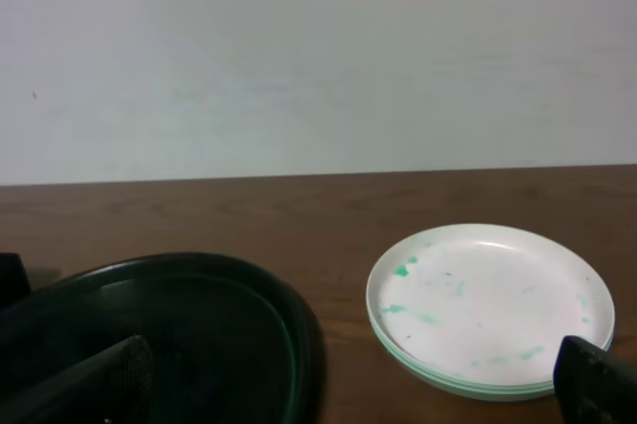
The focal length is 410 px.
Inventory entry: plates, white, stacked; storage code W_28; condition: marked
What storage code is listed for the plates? The storage code listed is W_28.
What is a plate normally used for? Serving or holding food.
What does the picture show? A wooden surface against a pale wall holds a small stack of white plates with green marks and a large, dark, rounded object, with black gripper parts at the edges.
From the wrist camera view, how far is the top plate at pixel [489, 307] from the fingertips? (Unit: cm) Looks like 26.2 cm.
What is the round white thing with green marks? It is a plate on top of a small stack.
